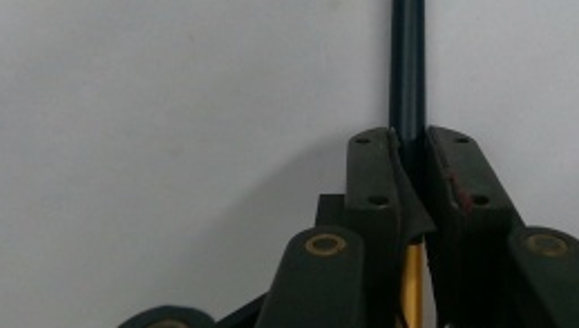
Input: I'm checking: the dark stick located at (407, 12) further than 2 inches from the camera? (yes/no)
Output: Yes.
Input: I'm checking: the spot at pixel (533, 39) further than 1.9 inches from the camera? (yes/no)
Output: Yes.
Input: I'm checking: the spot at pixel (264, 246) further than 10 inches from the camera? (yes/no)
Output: No.
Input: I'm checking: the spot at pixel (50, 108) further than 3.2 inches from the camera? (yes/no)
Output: Yes.
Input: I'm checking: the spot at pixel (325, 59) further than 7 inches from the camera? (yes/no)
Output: No.
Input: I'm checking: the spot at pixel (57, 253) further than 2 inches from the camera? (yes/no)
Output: Yes.
